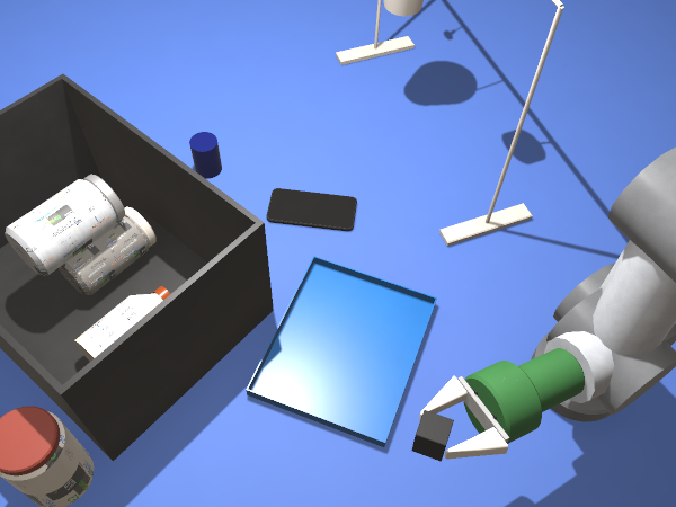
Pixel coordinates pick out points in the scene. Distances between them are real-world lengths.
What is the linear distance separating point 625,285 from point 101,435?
2.065ft

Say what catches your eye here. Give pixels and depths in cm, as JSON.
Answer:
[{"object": "tray", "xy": [344, 350], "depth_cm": 98.6}, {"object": "jar", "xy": [39, 456], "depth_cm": 74.7}, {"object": "cube", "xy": [432, 435], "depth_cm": 68.8}]

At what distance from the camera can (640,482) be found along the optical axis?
89.0 cm

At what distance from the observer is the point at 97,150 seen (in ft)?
3.532

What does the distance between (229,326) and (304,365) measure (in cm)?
12.4

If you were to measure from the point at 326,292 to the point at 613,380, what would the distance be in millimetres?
445

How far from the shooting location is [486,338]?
1.006 metres

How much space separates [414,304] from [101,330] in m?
0.448

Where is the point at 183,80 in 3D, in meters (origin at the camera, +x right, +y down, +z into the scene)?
(-0.296, -0.330, 1.303)

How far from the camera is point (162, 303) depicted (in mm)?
774

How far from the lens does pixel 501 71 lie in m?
1.346

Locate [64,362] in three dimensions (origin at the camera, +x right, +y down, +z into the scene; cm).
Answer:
(-38.4, 15.3, 96.6)

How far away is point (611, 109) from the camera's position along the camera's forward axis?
1293 mm

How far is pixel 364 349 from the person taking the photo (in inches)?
38.88

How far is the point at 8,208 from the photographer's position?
1039 millimetres

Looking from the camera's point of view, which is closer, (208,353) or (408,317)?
(208,353)
